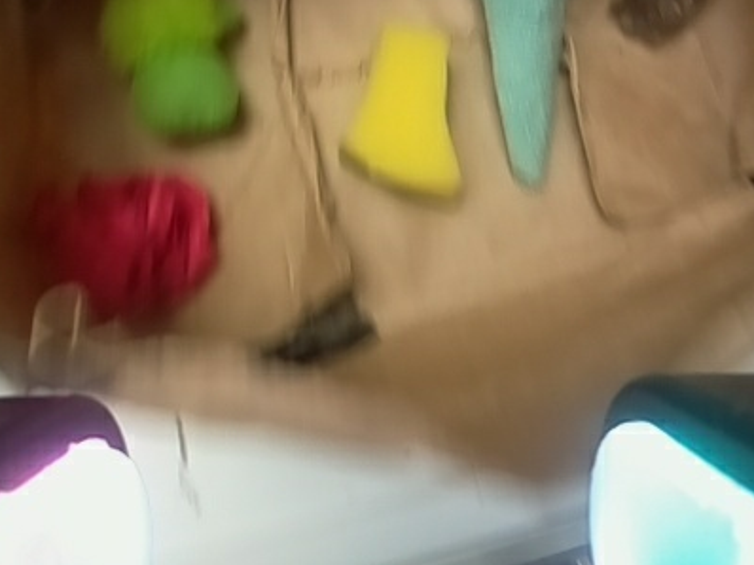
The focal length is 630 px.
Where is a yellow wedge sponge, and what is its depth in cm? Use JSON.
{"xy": [400, 141], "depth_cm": 22.7}
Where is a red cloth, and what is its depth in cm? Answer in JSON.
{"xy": [131, 239], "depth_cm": 21.7}
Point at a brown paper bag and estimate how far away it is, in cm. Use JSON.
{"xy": [514, 306], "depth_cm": 24.5}
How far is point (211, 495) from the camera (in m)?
0.255
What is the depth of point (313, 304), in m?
0.248
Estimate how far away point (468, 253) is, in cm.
25.2
